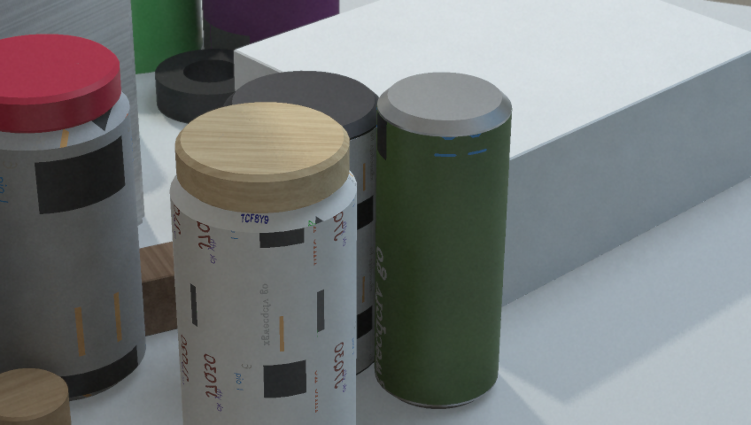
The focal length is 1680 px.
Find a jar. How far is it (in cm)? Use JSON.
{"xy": [265, 267], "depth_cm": 58.0}
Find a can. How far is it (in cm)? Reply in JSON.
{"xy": [440, 237], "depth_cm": 65.9}
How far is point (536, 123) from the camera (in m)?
0.768
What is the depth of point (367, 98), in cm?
68.4
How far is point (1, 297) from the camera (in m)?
0.678
